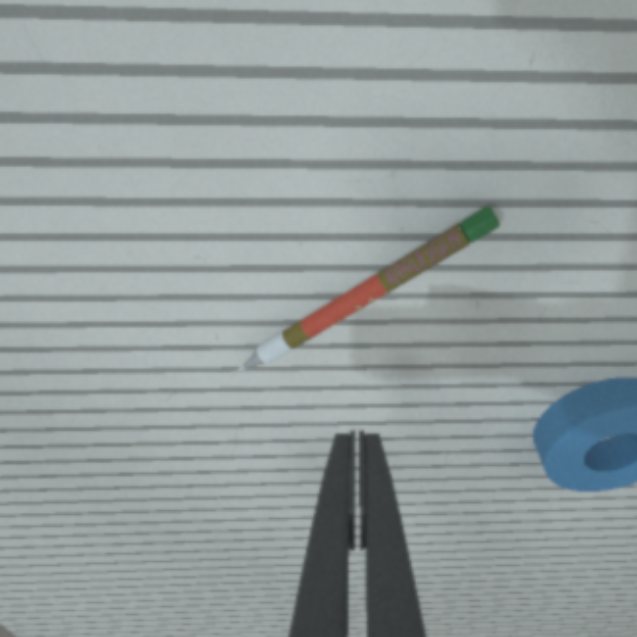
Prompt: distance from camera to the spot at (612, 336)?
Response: 19.9 centimeters

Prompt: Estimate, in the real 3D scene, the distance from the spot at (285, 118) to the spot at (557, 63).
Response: 8.4 centimeters

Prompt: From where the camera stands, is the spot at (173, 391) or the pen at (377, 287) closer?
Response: the pen at (377, 287)

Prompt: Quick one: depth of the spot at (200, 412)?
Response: 23.7 centimeters

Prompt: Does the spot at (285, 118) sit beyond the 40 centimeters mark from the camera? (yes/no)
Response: no

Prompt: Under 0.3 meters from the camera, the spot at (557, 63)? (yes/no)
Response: yes

